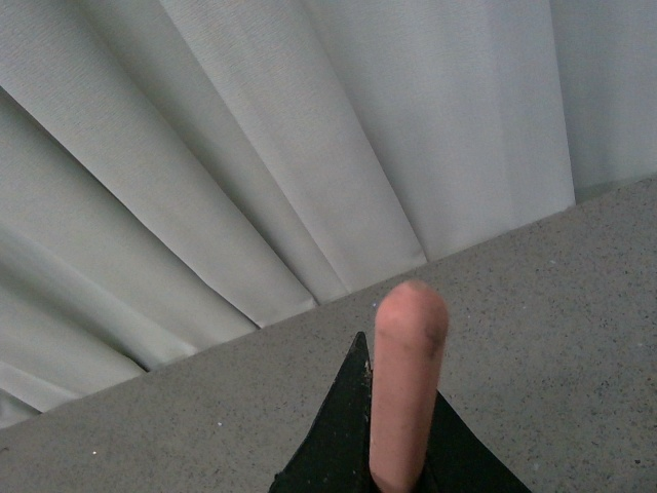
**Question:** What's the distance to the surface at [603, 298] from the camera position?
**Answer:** Approx. 34.9 centimetres

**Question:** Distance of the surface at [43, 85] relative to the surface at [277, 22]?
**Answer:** Approx. 16.2 centimetres

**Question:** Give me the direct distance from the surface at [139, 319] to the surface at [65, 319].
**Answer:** Approx. 9.4 centimetres

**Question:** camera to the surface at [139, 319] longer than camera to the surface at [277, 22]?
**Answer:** Yes

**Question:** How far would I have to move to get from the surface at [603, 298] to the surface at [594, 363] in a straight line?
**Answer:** Approx. 6.2 centimetres

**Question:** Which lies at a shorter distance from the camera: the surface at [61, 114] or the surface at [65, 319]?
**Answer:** The surface at [61, 114]

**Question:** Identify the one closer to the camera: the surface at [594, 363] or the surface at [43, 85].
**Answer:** The surface at [43, 85]

